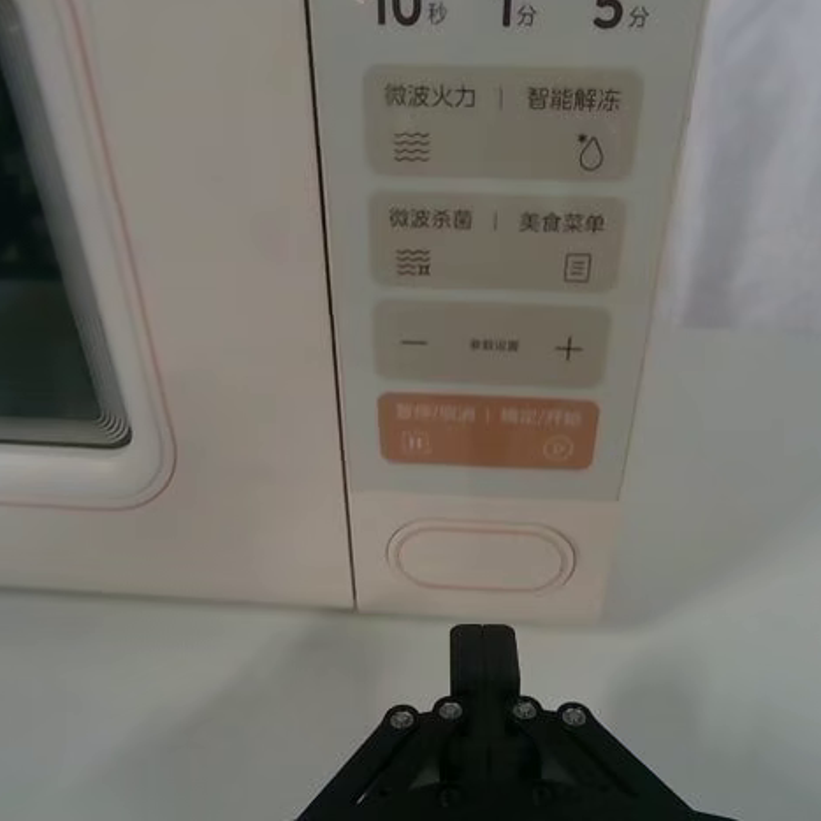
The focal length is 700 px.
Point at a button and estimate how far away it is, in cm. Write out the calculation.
Position in the image: (442, 556)
Edges: (387, 553), (575, 560)
Size in the image = √((575 - 387)² + (560 - 553)²) = 188 px
Actual size ≈ 5.8 cm
Depth = focal length × actual size / size in the image = 700 × 5.8 / 188 = 21.6 cm
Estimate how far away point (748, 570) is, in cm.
27.0
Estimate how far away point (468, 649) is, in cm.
15.5
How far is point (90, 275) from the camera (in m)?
0.18
